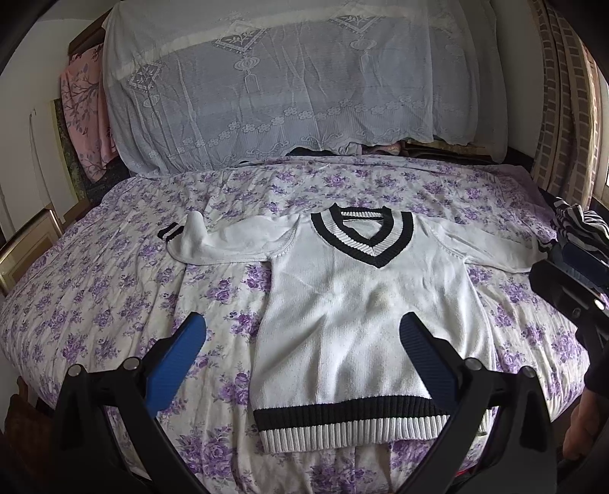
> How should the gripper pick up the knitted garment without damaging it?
Pinch a fold of the fabric gently and lift slowly so the knit doesn't snag or stretch.
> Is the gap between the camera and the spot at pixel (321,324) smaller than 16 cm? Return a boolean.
False
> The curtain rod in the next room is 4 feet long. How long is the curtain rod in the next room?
4 feet
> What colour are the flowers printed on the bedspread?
The flowers on the bedspread are purple.
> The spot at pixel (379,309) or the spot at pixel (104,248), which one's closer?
The spot at pixel (379,309).
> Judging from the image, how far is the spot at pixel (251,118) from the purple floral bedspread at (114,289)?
77.0 cm.
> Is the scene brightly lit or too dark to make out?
Lit well enough to see clearly
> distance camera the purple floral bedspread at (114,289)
35.3 cm.
